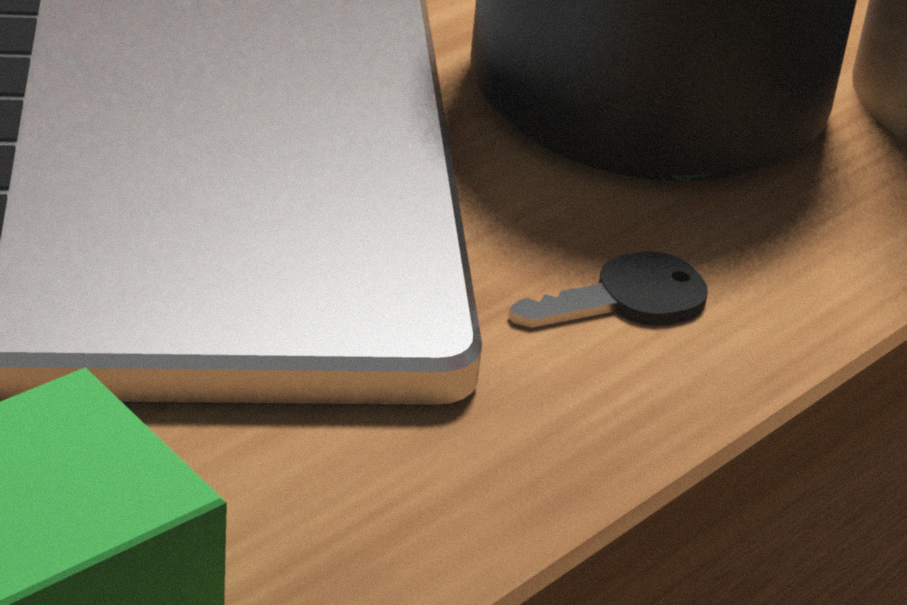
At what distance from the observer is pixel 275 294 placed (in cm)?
38.9

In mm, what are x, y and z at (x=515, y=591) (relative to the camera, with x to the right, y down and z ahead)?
(11, 51, 346)

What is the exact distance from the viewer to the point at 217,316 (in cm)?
38.2

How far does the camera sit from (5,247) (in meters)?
0.40

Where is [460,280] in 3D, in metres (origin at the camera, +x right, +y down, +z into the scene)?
(0.002, -0.004, 0.399)

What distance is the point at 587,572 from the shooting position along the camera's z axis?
359 mm

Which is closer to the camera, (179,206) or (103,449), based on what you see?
(103,449)

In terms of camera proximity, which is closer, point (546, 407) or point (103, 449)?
point (103, 449)

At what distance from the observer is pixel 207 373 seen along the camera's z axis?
1.222 ft

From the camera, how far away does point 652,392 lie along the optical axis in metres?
0.39

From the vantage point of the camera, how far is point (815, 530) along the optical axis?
4.778 feet

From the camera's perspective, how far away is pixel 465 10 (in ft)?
1.70

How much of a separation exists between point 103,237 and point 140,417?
0.147ft

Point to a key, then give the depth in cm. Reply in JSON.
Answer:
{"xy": [625, 293], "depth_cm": 41.5}

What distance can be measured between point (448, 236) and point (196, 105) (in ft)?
0.24

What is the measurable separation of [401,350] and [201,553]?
0.07m

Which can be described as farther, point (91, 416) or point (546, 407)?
point (546, 407)

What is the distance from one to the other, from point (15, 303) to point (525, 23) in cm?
13.6
